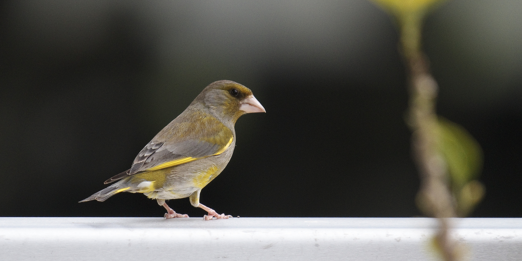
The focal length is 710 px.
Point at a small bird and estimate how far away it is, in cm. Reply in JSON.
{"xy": [188, 150], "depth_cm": 49.1}
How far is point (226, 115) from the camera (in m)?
0.535
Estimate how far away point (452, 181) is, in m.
0.209
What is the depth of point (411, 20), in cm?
20.9
